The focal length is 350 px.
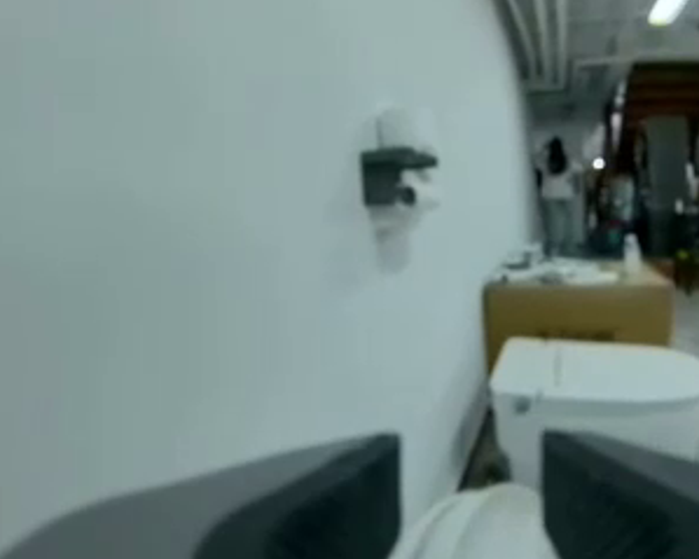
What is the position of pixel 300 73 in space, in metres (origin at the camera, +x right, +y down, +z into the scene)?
(-0.083, -0.287, 0.474)

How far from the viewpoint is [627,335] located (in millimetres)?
1078

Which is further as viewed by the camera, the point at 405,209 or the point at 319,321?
the point at 405,209

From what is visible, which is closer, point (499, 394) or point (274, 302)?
point (274, 302)

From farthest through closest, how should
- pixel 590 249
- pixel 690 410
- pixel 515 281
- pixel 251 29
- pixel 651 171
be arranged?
pixel 590 249
pixel 651 171
pixel 515 281
pixel 690 410
pixel 251 29

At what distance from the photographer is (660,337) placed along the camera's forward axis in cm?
100.8

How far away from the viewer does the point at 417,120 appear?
630mm

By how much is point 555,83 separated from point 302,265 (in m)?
4.143

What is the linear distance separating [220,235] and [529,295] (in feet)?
4.012

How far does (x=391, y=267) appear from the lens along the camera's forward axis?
0.715 metres

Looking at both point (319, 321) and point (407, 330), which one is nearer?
point (319, 321)

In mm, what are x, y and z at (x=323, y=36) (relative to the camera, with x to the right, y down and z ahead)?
(-62, -380, 509)

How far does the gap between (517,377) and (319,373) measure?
633mm

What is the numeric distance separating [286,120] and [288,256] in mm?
179

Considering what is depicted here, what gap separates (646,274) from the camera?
1.136m

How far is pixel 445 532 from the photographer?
0.553ft

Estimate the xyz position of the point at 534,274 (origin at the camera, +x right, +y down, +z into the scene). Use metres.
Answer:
(0.804, -0.017, 1.404)

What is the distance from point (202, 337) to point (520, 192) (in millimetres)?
2697

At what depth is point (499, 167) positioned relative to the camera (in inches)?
69.75

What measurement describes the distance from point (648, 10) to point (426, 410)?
345.6 cm

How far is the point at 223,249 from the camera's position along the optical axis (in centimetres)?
39.0

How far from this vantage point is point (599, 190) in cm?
363.4

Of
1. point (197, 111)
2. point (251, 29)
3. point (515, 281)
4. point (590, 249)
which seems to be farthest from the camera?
point (590, 249)
